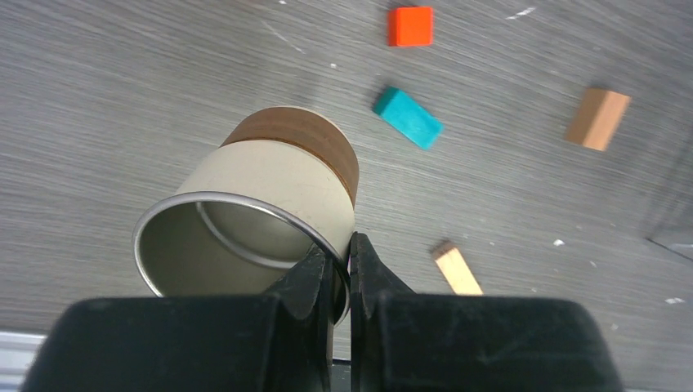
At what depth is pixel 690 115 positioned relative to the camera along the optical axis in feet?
1.16

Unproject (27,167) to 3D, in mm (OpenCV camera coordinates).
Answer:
(-234, -23, 256)

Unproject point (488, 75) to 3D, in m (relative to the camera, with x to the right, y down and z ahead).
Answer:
(0.121, -0.104, 0.298)

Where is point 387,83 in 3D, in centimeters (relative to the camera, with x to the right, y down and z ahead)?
(3.4, -9.3, 28.5)

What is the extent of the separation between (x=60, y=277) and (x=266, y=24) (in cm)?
26.6

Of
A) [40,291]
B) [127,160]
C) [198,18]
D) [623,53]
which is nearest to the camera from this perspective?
[198,18]

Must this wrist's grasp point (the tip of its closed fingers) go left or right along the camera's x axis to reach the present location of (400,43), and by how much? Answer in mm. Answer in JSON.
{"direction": "right", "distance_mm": 41}

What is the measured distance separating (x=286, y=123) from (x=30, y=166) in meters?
0.24

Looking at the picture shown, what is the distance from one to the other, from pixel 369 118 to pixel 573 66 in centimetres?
19.0

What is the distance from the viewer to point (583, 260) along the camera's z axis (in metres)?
0.40

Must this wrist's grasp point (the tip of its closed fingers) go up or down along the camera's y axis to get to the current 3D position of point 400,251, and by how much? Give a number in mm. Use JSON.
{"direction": "down", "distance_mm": 34}

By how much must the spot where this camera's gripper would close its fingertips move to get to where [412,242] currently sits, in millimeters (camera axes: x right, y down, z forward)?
(67, 26, 197)

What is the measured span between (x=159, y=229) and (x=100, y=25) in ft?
0.62

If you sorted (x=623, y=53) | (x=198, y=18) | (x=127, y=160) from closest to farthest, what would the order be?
(x=198, y=18), (x=127, y=160), (x=623, y=53)

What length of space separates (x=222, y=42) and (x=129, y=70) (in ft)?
0.22

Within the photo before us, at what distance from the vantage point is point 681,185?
0.39m

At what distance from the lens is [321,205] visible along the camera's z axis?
0.12 meters

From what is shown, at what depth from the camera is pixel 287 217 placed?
10.5 centimetres

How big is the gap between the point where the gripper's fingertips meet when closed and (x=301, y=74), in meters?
0.17

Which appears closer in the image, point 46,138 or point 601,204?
point 46,138

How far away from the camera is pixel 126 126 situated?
0.851 ft

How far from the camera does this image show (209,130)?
272 mm

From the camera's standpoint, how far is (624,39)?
0.31m

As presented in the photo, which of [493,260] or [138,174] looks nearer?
[138,174]

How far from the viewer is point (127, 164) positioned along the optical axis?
0.884ft

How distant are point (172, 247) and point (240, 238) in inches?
1.23

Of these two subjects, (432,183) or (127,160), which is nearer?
(127,160)
